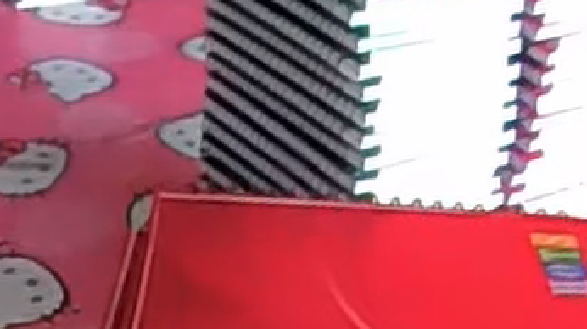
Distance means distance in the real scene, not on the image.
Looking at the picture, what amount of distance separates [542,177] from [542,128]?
0.027 metres

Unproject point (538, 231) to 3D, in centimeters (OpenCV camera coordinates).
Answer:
(7.1, 2.0, 38.7)

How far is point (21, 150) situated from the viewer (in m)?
0.993

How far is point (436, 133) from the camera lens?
0.588 meters

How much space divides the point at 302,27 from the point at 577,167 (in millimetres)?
167

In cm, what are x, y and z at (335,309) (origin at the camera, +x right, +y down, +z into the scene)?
(1.1, 3.8, 34.4)

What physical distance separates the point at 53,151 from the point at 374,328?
0.692 meters

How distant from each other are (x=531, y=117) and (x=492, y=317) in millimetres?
283

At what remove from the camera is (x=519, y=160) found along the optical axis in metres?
0.627

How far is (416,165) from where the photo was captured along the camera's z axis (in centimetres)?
58.5

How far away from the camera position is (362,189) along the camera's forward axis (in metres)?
0.574

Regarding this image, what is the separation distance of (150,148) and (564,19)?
0.468 metres

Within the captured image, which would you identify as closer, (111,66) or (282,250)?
(282,250)

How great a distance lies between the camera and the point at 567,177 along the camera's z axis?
2.125ft

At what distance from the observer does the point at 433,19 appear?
552mm

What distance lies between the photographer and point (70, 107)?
1.073 m

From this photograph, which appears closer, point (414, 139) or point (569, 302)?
point (569, 302)

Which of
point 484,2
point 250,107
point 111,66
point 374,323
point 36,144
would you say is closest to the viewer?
point 374,323

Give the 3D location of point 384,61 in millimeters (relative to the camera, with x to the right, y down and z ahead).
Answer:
(38, -43, 549)

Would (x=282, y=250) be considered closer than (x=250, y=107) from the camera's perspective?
Yes

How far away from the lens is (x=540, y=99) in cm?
61.3

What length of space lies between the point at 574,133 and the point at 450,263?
0.288m

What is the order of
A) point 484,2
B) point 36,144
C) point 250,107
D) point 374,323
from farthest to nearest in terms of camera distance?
point 36,144 → point 250,107 → point 484,2 → point 374,323
